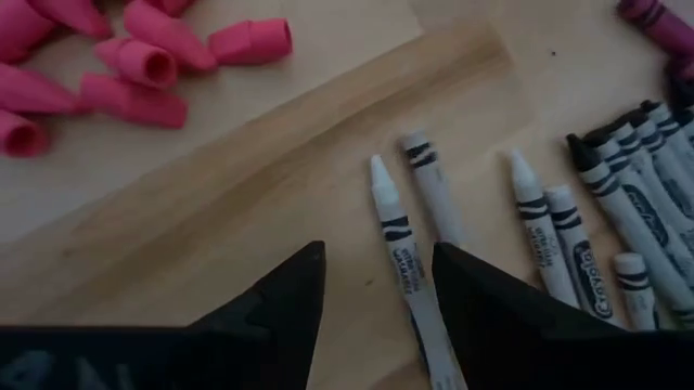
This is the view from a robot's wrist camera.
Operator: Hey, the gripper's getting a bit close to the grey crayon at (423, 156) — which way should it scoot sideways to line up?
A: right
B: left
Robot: A
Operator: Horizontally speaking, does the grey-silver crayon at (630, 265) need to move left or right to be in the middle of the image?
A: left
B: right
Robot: A
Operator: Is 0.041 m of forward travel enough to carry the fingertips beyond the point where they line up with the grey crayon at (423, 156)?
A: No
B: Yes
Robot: B
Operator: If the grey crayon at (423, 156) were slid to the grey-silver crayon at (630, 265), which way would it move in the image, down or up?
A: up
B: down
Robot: B
